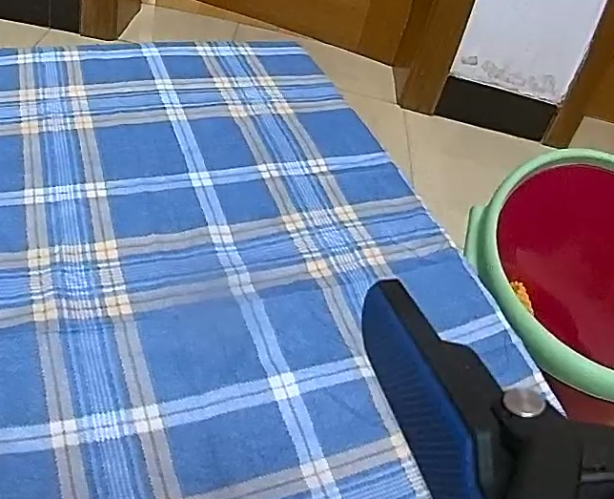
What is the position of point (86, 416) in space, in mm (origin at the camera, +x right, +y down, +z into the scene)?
(-95, 79, 245)

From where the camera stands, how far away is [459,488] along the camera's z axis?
0.079 meters

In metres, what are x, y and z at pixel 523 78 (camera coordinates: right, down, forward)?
(0.603, -0.426, 1.469)

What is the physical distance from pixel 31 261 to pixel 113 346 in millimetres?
69

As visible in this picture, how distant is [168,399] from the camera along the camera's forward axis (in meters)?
0.263

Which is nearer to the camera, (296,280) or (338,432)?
(338,432)

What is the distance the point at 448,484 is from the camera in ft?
0.273

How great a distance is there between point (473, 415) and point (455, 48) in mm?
1458

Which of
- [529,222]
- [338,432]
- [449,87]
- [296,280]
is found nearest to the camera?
[338,432]

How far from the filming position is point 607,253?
0.561 metres

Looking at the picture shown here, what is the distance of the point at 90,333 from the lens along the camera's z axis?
0.271 m

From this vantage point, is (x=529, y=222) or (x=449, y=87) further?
(x=449, y=87)

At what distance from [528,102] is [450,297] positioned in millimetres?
1339

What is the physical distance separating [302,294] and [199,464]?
0.114 m

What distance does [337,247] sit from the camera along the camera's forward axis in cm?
35.5

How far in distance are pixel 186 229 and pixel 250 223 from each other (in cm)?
3.9

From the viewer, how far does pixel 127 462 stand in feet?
0.778

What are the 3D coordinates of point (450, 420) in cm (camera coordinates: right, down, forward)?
(2.2, 2.6, 8.5)

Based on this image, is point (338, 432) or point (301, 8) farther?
point (301, 8)

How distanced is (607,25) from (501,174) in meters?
0.488

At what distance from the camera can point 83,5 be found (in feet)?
4.486

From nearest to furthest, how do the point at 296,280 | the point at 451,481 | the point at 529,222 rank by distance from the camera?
the point at 451,481, the point at 296,280, the point at 529,222

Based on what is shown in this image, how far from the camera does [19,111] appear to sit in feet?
1.193
